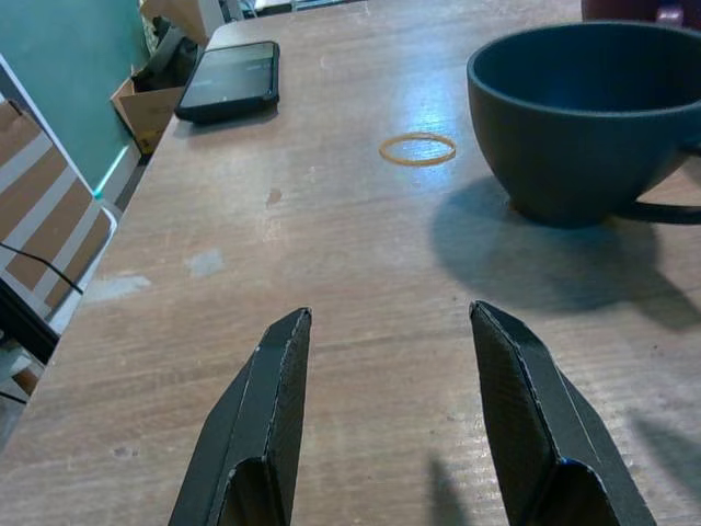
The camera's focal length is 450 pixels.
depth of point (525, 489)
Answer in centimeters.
7.1

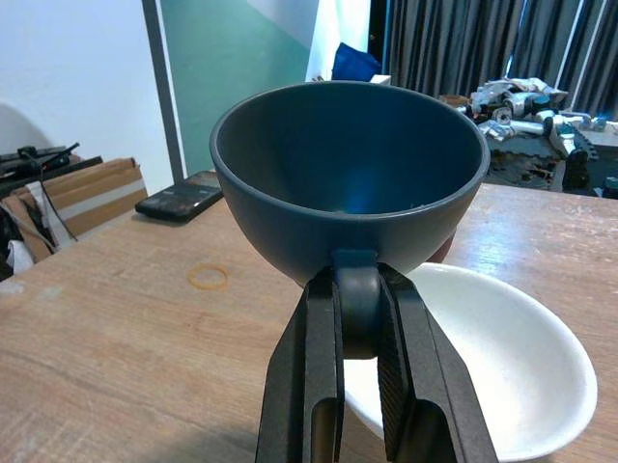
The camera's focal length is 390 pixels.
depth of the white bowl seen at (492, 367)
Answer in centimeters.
24.1

